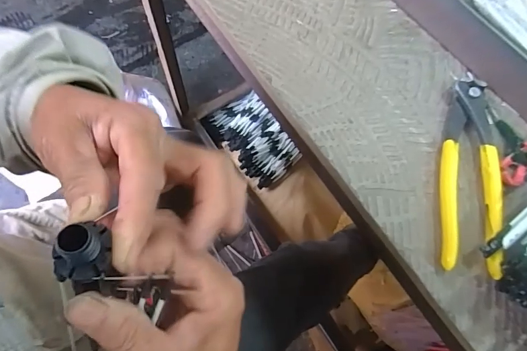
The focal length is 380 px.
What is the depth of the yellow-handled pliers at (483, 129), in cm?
30.6
